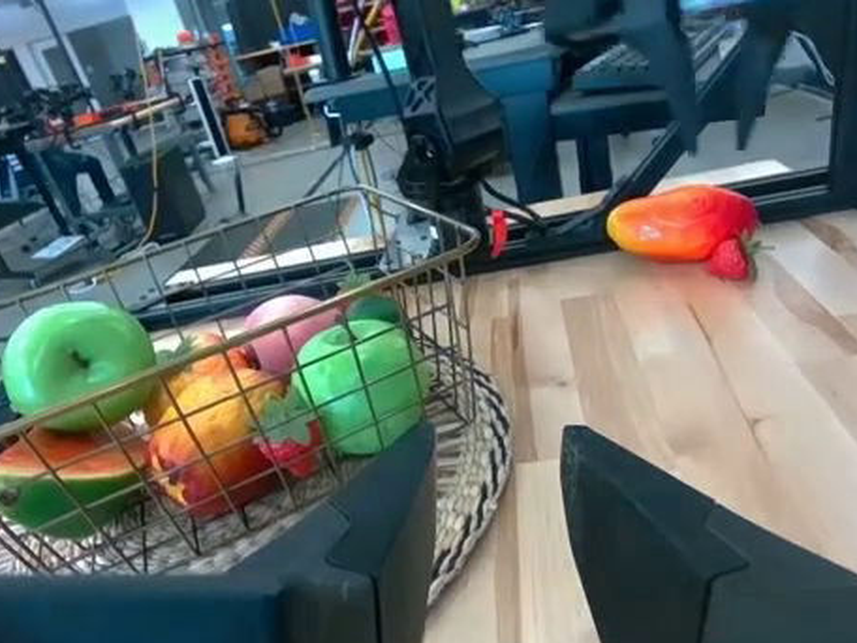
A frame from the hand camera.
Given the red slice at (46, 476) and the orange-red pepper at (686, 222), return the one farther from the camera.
The orange-red pepper.

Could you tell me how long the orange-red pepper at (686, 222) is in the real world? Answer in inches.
4.7 inches.

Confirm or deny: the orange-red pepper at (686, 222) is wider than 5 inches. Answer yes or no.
No.

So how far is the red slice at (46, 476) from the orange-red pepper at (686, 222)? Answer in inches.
18.6 inches.

